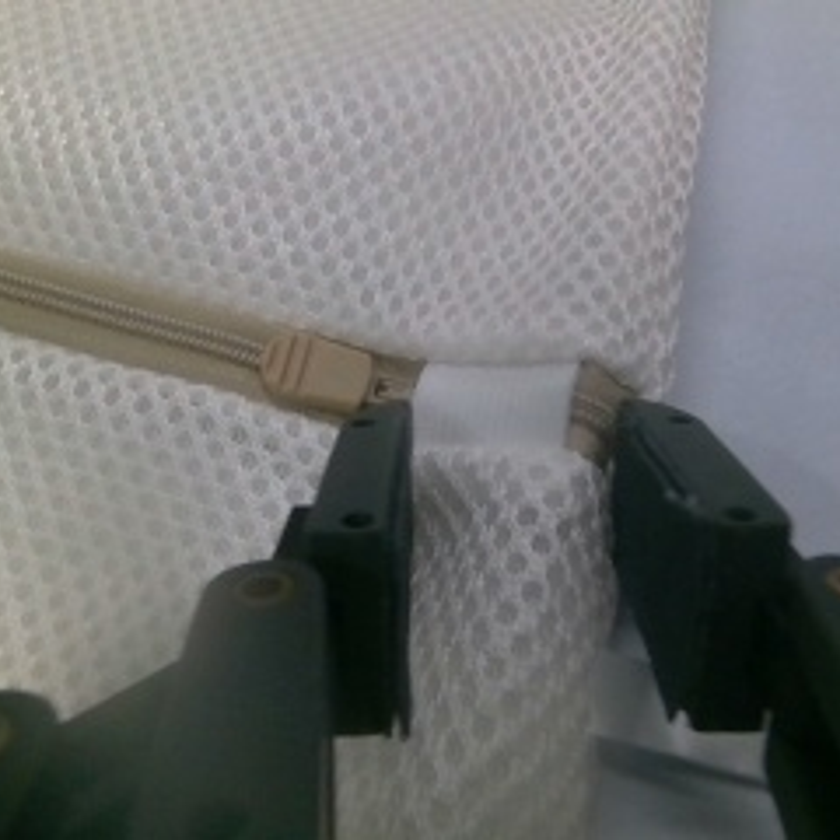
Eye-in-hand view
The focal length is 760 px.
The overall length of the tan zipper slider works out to sixteen millimetres.
